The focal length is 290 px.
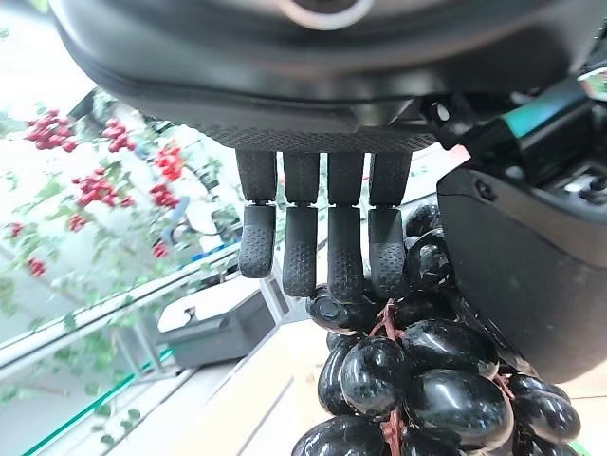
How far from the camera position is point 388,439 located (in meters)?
0.092

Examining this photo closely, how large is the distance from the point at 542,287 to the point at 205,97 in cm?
7.9

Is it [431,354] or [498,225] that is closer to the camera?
[498,225]

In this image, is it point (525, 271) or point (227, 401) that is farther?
point (227, 401)

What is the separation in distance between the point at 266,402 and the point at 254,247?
1.038 ft

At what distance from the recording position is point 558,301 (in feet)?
0.197

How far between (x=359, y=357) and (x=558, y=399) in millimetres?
68

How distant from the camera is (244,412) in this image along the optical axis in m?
0.335

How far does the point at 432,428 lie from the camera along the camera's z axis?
0.086m

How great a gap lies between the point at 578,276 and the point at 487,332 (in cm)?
4.0

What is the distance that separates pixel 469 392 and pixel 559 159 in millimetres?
66

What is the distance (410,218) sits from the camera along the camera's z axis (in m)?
0.130

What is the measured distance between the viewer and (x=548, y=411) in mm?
93

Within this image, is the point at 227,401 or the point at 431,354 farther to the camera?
the point at 227,401

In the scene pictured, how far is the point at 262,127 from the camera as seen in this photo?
2.53 inches

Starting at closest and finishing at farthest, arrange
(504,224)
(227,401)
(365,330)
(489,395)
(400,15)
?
(400,15) < (504,224) < (489,395) < (365,330) < (227,401)

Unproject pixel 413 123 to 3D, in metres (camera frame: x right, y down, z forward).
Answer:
(0.023, -0.027, 0.069)

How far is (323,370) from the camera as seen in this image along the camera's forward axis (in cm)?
11.6

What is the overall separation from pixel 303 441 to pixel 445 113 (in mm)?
107

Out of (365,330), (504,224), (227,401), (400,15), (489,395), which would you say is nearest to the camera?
(400,15)

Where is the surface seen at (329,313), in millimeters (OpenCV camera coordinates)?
(5, 32, 123)

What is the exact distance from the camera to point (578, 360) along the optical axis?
0.068 meters

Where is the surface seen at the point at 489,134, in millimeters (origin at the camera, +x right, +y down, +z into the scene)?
(34, -21, 57)
